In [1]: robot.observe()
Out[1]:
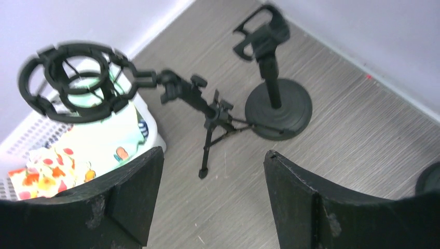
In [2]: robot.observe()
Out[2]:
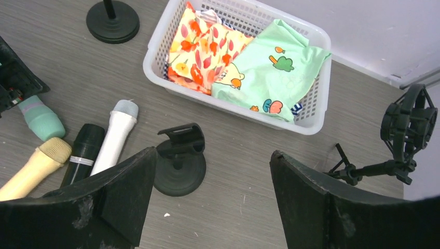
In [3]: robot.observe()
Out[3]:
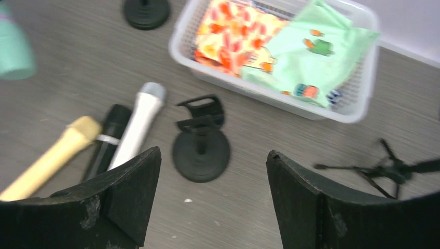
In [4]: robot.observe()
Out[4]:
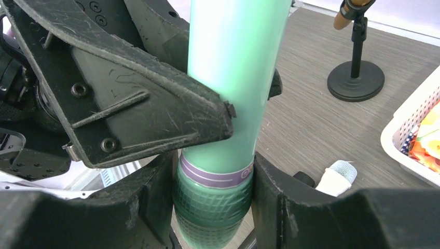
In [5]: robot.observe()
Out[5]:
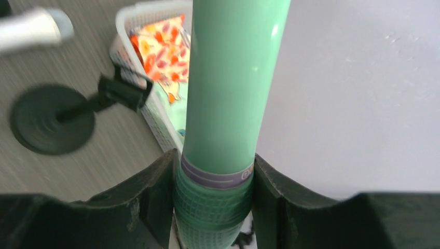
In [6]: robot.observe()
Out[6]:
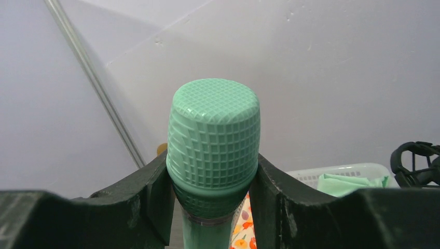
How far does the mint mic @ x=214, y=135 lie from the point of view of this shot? From where the picture was taken, the mint mic @ x=214, y=135 is about 3.2 inches away.
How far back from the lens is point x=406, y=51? Point x=406, y=51 has a depth from the camera of 17.4 inches.
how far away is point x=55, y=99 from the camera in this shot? The distance from the camera to point x=55, y=99 is 30.1 inches.
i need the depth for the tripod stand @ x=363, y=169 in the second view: Seen from the camera, the tripod stand @ x=363, y=169 in the second view lies at a depth of 15.3 inches.
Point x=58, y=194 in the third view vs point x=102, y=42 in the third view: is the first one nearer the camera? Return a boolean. True
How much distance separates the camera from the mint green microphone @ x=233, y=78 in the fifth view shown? The z-distance from the camera to the mint green microphone @ x=233, y=78 in the fifth view shown is 3.1 inches.
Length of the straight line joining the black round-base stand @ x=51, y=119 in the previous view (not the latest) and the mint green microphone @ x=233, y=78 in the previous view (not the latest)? Measured in 3D, the distance from the black round-base stand @ x=51, y=119 in the previous view (not the latest) to the mint green microphone @ x=233, y=78 in the previous view (not the latest) is 14.1 inches.
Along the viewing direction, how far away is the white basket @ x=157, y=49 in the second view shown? The white basket @ x=157, y=49 in the second view shown appears at a camera distance of 15.9 inches.
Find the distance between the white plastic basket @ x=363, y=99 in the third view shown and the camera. Seen from the camera, the white plastic basket @ x=363, y=99 in the third view shown lies at a depth of 14.7 inches.
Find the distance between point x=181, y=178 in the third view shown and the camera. Seen from the camera, point x=181, y=178 in the third view shown lies at a depth of 16.2 inches.
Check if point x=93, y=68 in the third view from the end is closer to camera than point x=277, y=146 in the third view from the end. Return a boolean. True
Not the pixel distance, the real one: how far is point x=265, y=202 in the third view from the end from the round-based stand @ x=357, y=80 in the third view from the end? Taking depth into account, point x=265, y=202 in the third view from the end and the round-based stand @ x=357, y=80 in the third view from the end are 20.0 inches apart.
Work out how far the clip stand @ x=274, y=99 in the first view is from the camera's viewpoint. The estimated depth of the clip stand @ x=274, y=99 in the first view from the camera is 13.4 inches.
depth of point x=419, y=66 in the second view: Along the camera's viewing axis, point x=419, y=66 in the second view is 23.5 inches out.
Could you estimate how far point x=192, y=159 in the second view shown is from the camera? From the lens, point x=192, y=159 in the second view shown is about 17.2 inches away.
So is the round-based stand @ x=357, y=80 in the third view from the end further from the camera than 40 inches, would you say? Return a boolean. False
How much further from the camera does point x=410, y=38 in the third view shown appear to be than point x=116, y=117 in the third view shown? Depth-wise, point x=410, y=38 in the third view shown exceeds point x=116, y=117 in the third view shown by 5.7 inches.
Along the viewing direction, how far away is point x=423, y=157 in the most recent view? The depth of point x=423, y=157 in the most recent view is 9.2 inches.
